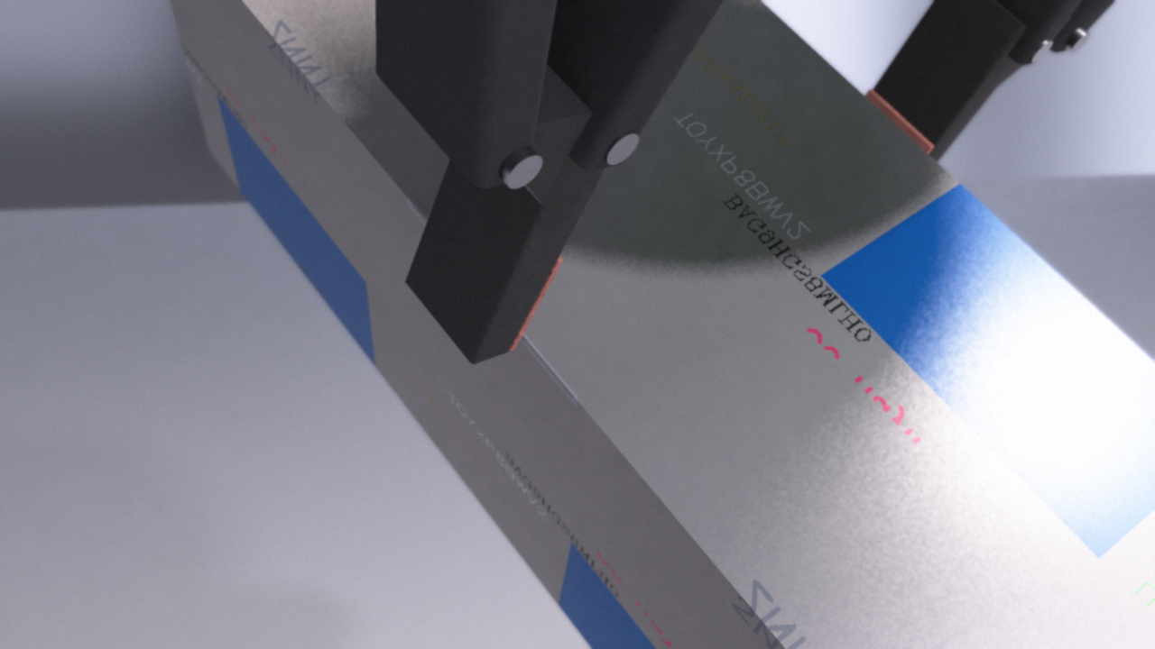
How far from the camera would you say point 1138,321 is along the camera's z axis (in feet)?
4.930

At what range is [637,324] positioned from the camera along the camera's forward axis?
17.1 cm

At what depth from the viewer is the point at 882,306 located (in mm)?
176

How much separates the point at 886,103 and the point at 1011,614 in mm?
104

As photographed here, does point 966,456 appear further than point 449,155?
Yes

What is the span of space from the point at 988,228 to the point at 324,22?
0.344 ft

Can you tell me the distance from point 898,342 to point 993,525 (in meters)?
0.028

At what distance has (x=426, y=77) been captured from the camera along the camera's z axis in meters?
0.126

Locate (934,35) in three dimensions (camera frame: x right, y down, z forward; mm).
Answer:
(61, -50, 217)

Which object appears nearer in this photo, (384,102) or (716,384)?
(716,384)

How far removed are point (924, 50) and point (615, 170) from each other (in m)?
0.069

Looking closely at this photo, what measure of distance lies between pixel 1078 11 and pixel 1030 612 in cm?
11.3

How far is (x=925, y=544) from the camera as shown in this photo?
15.8 cm

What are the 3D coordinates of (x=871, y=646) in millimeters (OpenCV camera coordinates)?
(35, 38, 151)

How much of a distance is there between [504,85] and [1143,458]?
0.103 meters

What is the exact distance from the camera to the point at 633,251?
0.582 feet

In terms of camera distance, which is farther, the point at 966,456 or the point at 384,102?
the point at 384,102

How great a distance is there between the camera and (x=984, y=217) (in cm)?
18.6

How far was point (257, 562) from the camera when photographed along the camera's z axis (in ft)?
2.400

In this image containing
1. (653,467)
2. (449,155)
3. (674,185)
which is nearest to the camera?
(449,155)

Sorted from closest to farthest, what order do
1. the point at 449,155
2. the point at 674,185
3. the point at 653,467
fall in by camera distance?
the point at 449,155 → the point at 653,467 → the point at 674,185

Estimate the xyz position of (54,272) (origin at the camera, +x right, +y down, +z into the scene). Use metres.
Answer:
(-0.913, -0.091, 2.207)

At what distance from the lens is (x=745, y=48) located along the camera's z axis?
0.199 m
